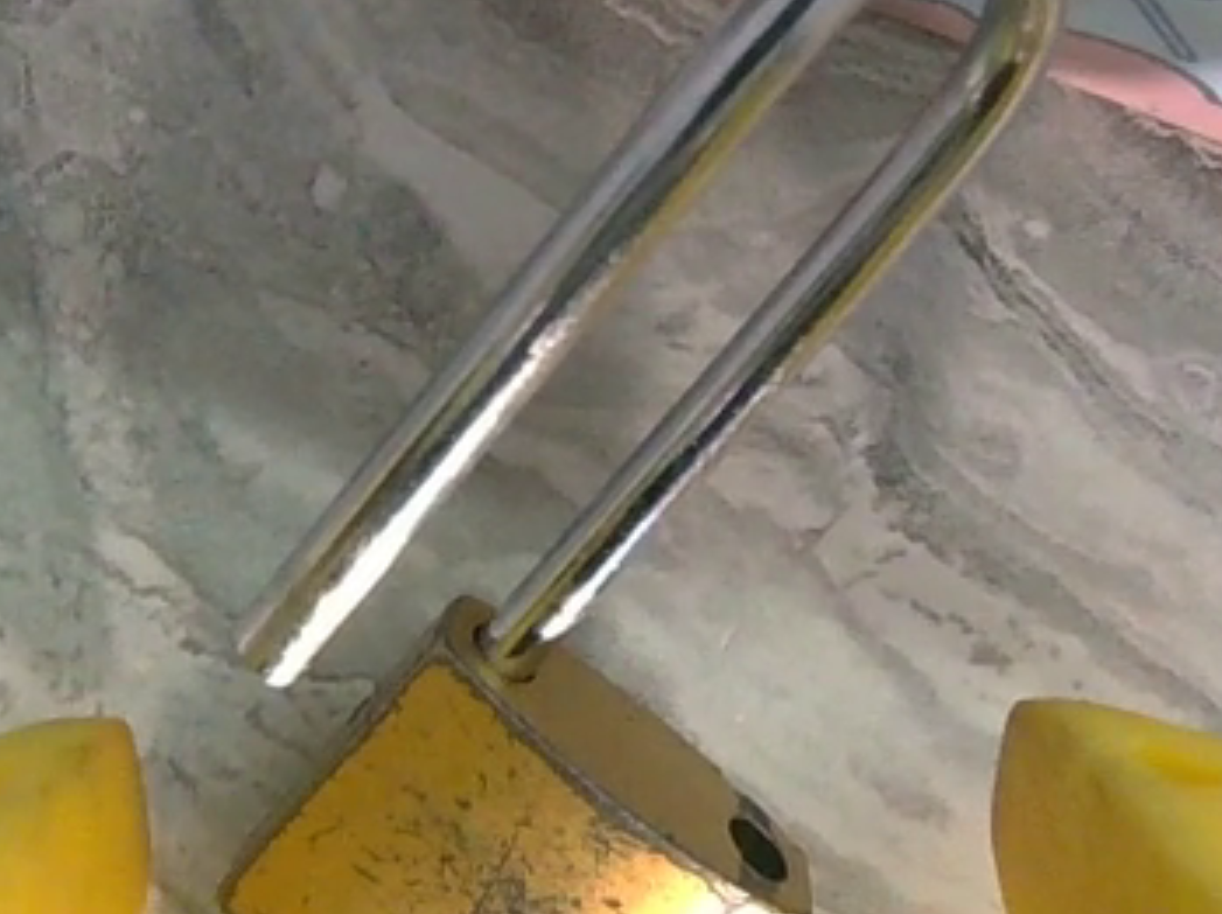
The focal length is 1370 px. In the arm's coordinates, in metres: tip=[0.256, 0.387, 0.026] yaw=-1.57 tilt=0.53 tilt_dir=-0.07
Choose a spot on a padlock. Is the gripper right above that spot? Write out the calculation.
Padlock: at (526, 891)
Where the gripper would land: (574, 780)
Error right in the image: about -0.003 m
Error up in the image: about -0.003 m
Image right, in the arm's axes = (cos(yaw), sin(yaw)) = (cos(-1.57), sin(-1.57)) = (0.001, -1.000)
Image up, in the arm's axes = (-sin(yaw), cos(yaw)) = (1.000, 0.001)
Move = error right * image right + error up * image up = -0.003 * (0.001, -1.000) + (-0.003) * (1.000, 0.001) = (-0.003, 0.003) m
Target = tip + move = (0.256, 0.387) + (-0.003, 0.003) = (0.253, 0.390) m
Length of the move = sqrt((-0.003)^2 + 0.003^2) = 0.004 m
Lined up (within 0.02 m)? 0.004 < 0.02, so yes
